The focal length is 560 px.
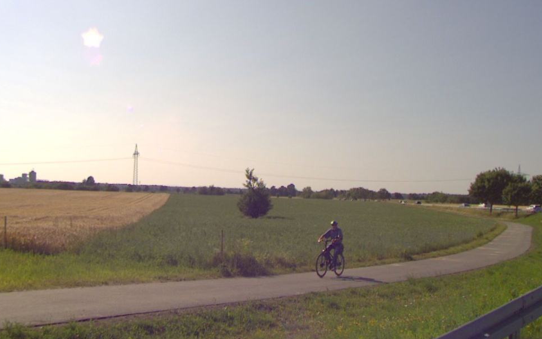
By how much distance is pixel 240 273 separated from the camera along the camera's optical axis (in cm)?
1622

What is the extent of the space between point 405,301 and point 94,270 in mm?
7745

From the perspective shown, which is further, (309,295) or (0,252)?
(0,252)

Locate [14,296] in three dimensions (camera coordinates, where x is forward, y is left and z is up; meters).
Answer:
(9.75, 4.78, -2.27)

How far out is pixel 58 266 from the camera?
14.3 meters

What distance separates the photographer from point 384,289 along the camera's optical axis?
14.3 metres

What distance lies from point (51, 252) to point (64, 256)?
3.87ft

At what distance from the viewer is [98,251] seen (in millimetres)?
17761

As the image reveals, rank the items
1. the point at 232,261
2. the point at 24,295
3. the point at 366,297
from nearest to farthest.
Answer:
1. the point at 24,295
2. the point at 366,297
3. the point at 232,261

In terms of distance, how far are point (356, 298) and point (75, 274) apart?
21.8ft

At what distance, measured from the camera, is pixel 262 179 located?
77.9m

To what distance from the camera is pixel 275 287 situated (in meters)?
13.5

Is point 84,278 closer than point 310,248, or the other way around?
point 84,278

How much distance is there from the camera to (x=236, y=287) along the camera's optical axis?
42.9ft

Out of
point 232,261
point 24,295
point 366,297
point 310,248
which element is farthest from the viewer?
point 310,248

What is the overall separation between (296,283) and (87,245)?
7.96 meters

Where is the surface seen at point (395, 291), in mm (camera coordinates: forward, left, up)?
(14656, -3121, -2991)

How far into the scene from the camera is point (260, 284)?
14.0 metres

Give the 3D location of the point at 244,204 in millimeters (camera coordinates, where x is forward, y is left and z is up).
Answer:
(75994, 3650, -4558)

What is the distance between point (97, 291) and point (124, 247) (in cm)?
845

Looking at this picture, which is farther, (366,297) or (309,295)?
(366,297)

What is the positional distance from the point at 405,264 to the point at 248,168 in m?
53.9

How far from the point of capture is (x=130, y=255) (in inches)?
692
